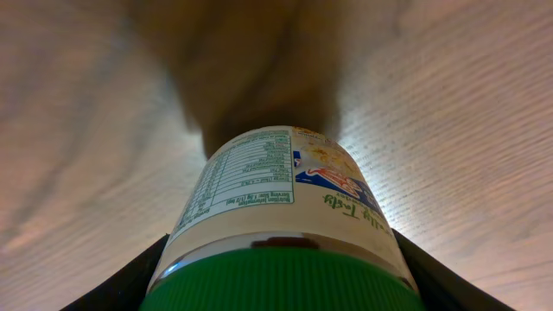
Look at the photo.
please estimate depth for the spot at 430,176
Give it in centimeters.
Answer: 13.9 cm.
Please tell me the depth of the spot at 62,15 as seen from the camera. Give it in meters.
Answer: 0.081 m.
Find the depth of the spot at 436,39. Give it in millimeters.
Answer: 95 mm.
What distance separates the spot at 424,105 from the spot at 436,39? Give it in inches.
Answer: 1.0 in.
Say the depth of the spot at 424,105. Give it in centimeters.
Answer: 11.2 cm.
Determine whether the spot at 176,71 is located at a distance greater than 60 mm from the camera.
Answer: Yes.
